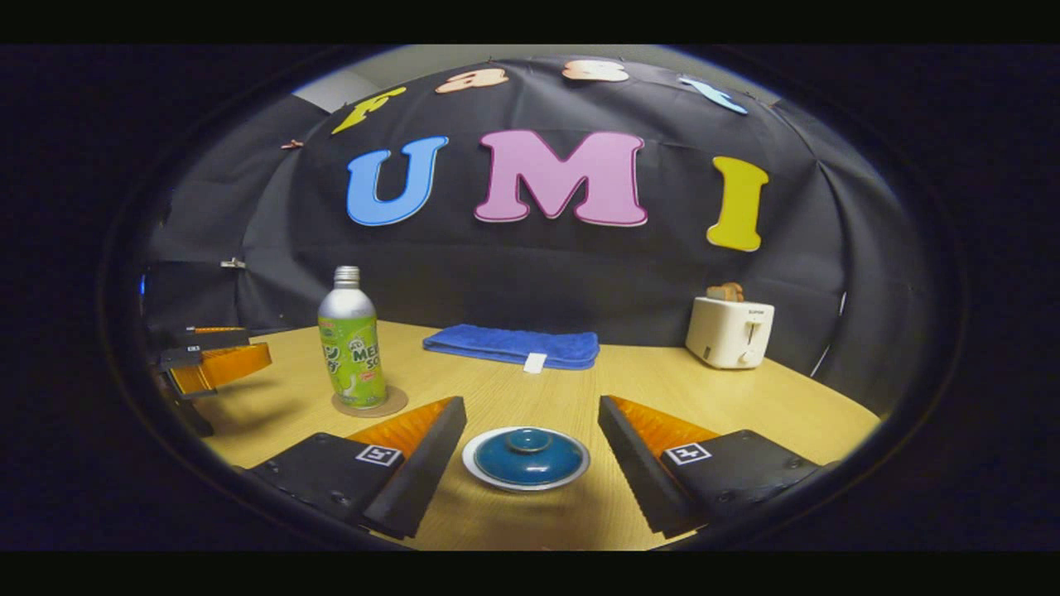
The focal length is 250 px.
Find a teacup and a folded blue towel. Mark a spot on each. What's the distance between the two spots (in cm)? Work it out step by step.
Teacup: at (526, 457), depth ≈ 12.5 cm
Folded blue towel: at (513, 343), depth ≈ 50.5 cm
Difference across the image ≈ 4.8 cm
Depth difference = 50.5 - 12.5 = 38.0 cm
Straight-line distance = sqrt(difference across the image^2 + depth difference^2) = sqrt(4.8^2 + 38.0^2) = 38.3 cm
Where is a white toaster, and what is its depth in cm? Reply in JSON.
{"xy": [729, 331], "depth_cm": 35.1}
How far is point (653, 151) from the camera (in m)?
0.363
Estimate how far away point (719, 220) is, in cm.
40.0
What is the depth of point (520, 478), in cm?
11.3
